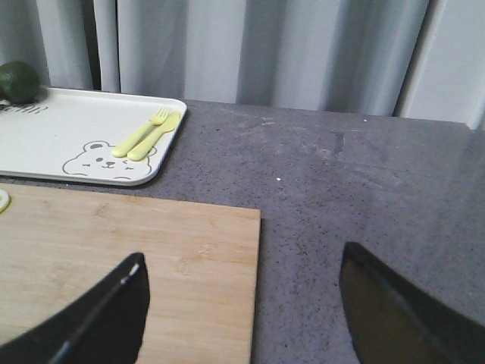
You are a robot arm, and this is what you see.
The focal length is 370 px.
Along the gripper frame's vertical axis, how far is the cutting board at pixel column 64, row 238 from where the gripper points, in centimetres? 11.8 cm down.
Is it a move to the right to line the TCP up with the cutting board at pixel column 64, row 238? nope
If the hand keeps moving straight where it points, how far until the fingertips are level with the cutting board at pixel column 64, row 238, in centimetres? 22.3 cm forward.
